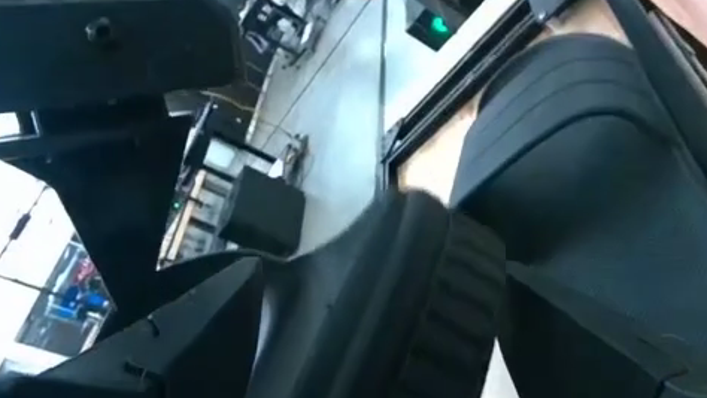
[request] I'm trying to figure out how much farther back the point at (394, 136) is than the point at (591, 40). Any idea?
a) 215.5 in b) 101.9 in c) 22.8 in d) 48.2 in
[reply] c)
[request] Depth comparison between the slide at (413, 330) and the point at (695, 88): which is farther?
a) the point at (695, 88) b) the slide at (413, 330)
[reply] a)
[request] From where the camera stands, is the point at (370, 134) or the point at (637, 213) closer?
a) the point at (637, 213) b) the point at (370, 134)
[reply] a)
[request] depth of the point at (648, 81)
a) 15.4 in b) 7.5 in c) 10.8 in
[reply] b)
